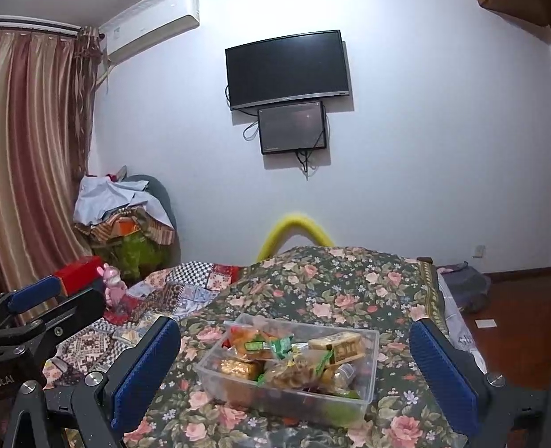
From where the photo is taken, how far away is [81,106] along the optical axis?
167.1 cm

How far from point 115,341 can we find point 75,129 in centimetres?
181.9

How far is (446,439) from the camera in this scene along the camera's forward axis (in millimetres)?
225

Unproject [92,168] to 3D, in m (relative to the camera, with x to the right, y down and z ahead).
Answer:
(-1.587, -0.514, 1.961)

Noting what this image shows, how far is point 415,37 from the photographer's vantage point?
1239mm

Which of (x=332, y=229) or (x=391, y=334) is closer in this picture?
(x=391, y=334)

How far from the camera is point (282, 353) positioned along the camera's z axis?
0.375 m

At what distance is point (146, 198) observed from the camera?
67.26 inches

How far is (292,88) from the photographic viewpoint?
1.460 metres

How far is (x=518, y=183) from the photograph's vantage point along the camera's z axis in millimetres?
1288

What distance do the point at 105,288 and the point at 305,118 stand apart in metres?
1.377

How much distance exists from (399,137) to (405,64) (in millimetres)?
478

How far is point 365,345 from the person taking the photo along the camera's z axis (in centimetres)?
40.0

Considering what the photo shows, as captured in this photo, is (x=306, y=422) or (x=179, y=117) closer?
(x=306, y=422)

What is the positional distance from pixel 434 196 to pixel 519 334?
3.295 feet

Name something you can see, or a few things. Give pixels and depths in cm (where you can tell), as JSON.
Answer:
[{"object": "clear plastic box", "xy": [213, 383]}, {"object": "patchwork quilt", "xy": [186, 288], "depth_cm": 117.6}]

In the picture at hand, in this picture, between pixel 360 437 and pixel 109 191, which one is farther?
pixel 109 191

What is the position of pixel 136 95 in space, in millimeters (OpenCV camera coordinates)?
(-1095, -1018, 1774)
